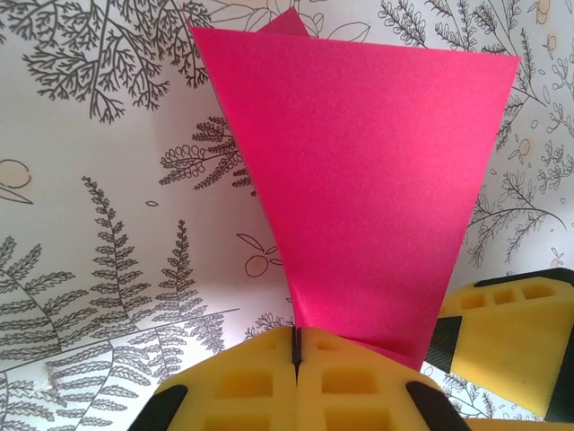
How far am I from the pink paper located at column 365, row 139, measured at the fingertips? I need it in centimeters. about 6 centimeters
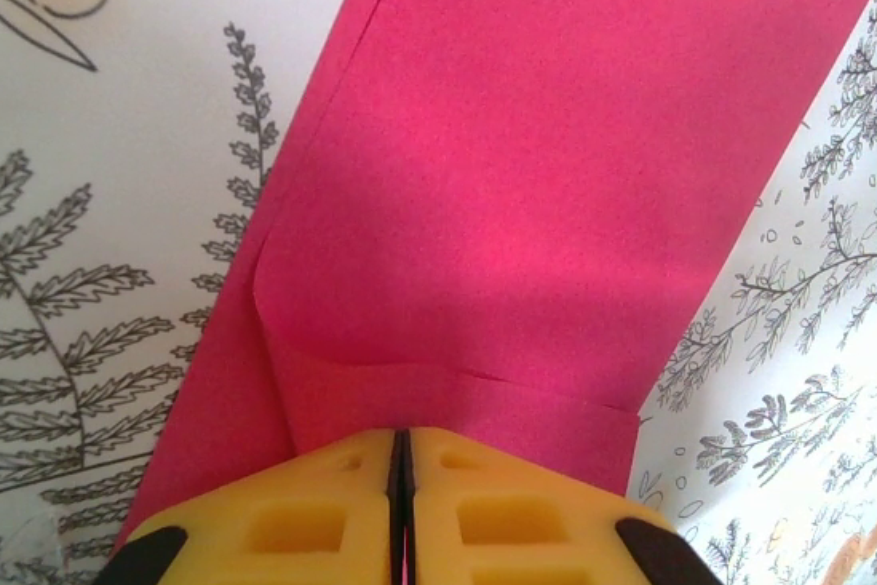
How far am I from the pink sheet located at column 587, row 37, measured at the fingertips? I need it in centimeters. about 7 centimeters
